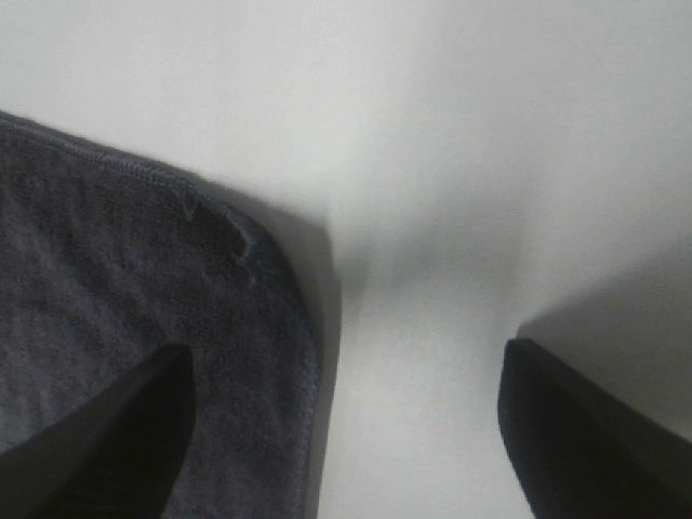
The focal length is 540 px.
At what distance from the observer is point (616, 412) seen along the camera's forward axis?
3.44 inches

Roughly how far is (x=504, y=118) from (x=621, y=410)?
61mm

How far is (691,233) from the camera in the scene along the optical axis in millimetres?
105

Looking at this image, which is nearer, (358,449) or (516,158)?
(516,158)

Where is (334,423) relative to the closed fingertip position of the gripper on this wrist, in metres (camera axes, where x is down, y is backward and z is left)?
(0.023, -0.041, 0.004)

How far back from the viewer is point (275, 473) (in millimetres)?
174

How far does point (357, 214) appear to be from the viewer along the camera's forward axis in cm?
14.0

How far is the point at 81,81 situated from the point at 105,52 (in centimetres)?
1.5

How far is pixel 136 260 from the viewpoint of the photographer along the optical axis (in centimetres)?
18.1

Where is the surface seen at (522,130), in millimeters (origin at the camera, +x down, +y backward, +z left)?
(-23, -115, -37)

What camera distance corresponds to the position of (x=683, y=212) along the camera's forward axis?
0.105 metres

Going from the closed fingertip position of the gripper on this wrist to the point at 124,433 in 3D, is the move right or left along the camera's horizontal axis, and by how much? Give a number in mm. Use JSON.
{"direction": "left", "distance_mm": 35}

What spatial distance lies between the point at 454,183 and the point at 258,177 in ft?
0.186

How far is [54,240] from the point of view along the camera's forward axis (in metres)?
0.200

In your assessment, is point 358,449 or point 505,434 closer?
point 505,434

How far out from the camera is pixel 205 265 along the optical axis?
166 millimetres

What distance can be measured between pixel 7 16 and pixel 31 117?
0.112ft

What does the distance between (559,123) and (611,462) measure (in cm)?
6.5

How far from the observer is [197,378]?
181 millimetres

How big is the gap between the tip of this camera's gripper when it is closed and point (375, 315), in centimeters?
2.8

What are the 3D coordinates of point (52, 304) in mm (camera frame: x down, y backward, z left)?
(25, -211, 114)

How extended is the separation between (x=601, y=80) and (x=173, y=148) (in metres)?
0.118

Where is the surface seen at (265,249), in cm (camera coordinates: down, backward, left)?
(0.2, -15.3, 2.3)

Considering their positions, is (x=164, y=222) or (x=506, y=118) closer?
(x=506, y=118)

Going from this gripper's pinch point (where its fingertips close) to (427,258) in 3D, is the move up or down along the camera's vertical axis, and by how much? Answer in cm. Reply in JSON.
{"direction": "up", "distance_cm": 2.7}
